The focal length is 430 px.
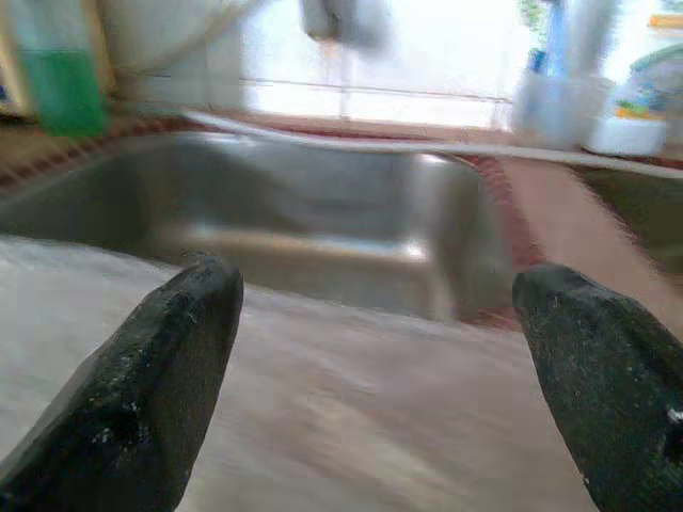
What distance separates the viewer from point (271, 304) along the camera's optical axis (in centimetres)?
17.6

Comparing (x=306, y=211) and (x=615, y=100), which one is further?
(x=306, y=211)

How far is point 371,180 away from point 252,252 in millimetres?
178

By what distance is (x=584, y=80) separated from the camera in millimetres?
417

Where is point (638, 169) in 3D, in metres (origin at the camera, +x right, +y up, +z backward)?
(0.289, 0.079, -0.422)

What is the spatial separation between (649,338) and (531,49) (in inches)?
17.36

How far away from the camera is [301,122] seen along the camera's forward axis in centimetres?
54.2

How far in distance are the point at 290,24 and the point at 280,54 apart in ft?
0.125

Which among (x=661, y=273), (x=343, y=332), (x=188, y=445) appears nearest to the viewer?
(x=188, y=445)

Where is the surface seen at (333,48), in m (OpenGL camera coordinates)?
(-0.010, 0.248, -0.533)

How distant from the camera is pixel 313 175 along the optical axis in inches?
20.51

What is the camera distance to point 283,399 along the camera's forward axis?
13.5 centimetres

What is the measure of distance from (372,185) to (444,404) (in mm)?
394

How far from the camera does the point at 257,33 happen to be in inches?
21.24

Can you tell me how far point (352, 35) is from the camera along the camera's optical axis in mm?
523

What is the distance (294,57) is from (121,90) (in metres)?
0.251

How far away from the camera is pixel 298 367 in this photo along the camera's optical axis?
0.147 m

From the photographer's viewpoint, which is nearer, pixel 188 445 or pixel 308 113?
pixel 188 445

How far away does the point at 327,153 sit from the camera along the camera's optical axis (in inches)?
19.82

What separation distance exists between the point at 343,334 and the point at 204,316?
0.301 ft

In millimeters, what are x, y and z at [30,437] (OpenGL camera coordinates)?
(-38, -23, -53)

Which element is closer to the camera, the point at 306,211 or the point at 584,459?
the point at 584,459

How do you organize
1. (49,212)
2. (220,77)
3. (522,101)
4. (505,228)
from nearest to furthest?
(505,228)
(49,212)
(522,101)
(220,77)
